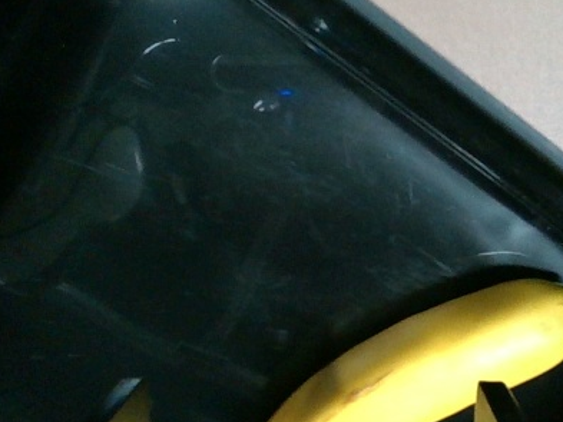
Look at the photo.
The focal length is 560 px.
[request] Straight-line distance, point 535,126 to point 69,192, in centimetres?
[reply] 19 centimetres
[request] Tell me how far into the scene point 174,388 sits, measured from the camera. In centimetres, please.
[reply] 25 centimetres
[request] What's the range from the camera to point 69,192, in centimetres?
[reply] 23 centimetres
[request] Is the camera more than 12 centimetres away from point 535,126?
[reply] yes
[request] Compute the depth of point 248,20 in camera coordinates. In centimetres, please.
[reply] 21 centimetres
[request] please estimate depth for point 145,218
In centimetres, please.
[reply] 23 centimetres
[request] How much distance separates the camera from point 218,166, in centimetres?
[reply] 23 centimetres
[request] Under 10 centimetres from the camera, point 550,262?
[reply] no
